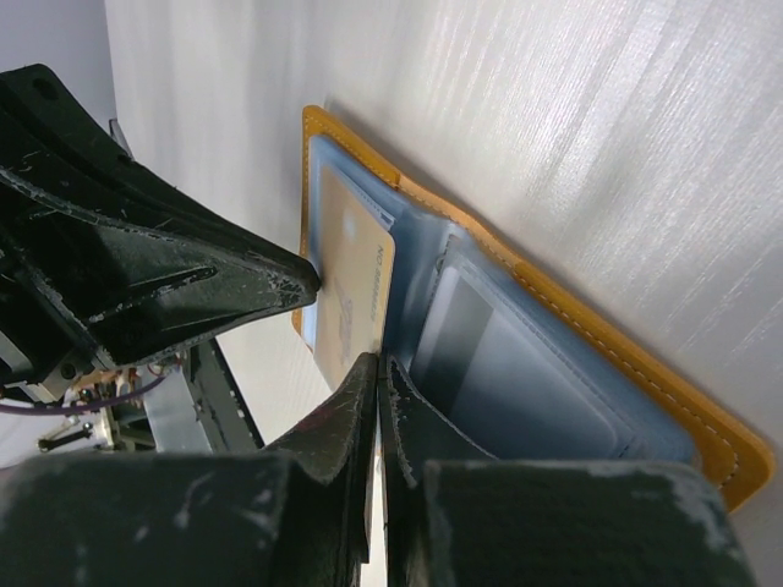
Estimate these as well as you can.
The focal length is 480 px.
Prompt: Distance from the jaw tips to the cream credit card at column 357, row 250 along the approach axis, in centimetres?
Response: Approx. 2.0 centimetres.

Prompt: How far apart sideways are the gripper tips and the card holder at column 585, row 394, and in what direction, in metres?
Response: 0.039 metres right.

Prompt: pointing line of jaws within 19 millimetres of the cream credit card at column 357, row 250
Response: No.

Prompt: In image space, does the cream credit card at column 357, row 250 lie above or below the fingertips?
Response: Above.

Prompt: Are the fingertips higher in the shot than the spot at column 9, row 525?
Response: Yes.

